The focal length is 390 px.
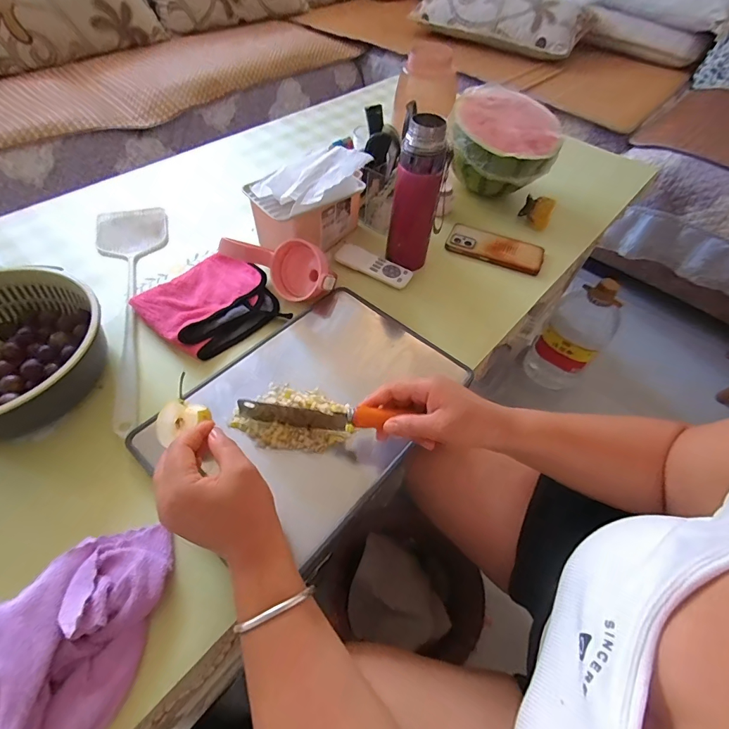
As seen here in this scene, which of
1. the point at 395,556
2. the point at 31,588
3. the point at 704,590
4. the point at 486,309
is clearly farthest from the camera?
the point at 395,556

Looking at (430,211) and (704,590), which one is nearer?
(704,590)

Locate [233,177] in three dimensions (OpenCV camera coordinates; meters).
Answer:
(-0.272, -0.390, 0.817)

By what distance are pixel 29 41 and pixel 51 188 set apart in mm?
548

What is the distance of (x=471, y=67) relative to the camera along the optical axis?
5.322ft

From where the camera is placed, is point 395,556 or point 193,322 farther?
point 395,556

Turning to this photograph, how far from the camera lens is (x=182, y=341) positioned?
0.513 meters

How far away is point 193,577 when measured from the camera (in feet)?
1.196

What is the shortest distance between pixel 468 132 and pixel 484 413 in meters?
0.548

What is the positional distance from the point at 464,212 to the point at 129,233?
60.2 centimetres

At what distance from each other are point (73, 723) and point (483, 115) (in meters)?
0.922

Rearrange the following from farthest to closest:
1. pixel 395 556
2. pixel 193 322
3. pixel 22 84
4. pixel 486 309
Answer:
pixel 22 84 > pixel 395 556 > pixel 486 309 > pixel 193 322

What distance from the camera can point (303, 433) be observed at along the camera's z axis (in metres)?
0.437

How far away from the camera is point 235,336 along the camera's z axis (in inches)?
21.20

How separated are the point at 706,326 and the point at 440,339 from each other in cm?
117.6

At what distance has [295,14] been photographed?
1627 millimetres

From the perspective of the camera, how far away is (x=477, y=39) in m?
1.483

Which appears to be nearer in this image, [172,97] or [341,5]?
[172,97]

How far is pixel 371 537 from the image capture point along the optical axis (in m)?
0.668

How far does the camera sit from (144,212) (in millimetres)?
698

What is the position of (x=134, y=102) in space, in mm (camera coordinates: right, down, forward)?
(-681, -777, 1160)

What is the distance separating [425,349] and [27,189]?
111.6 centimetres

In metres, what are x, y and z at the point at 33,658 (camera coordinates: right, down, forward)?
(-0.248, 0.220, 0.293)
